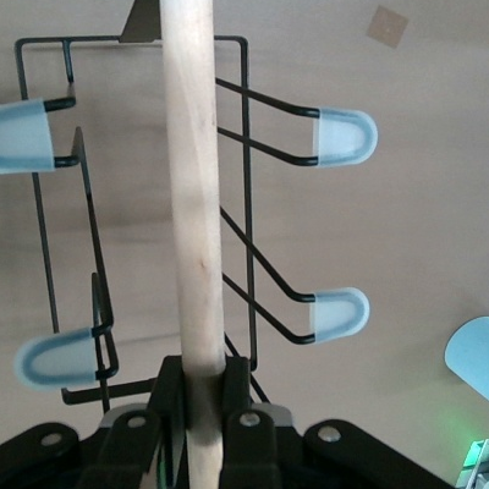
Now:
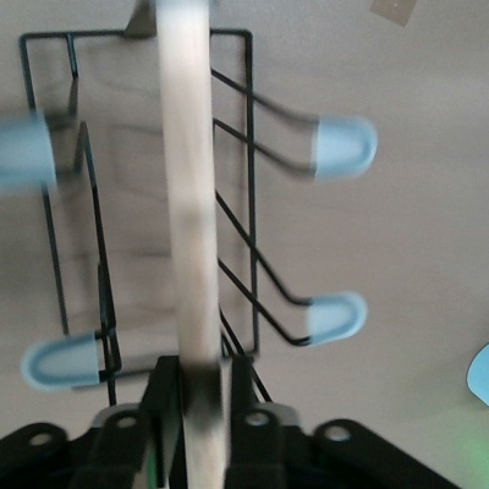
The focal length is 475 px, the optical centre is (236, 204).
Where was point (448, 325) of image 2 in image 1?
[428, 309]
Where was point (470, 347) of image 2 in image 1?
[447, 328]
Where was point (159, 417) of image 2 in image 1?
on the gripper
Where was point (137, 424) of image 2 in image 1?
on the gripper
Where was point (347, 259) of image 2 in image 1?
[342, 250]
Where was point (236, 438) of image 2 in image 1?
on the gripper
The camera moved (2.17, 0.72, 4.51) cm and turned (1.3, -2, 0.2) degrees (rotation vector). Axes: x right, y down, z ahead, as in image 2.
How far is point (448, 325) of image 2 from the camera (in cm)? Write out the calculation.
Same point in image 1: (428, 309)
Lens distortion: small
With the camera's turn undone = (428, 309) rotated by (-1.3, 2, -0.2) degrees = (449, 321)
Disparity in y = 321 - 325 = -4 px, too small to triangulate
Estimated depth ≈ 42.3 cm
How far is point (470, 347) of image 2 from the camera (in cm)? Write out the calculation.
Same point in image 1: (447, 328)
Lens distortion: small
With the camera's turn undone = (447, 328) rotated by (-1.3, 2, -0.2) degrees = (469, 341)
Disparity in y = 341 - 347 = -6 px, too small to triangulate
Estimated depth ≈ 44.0 cm
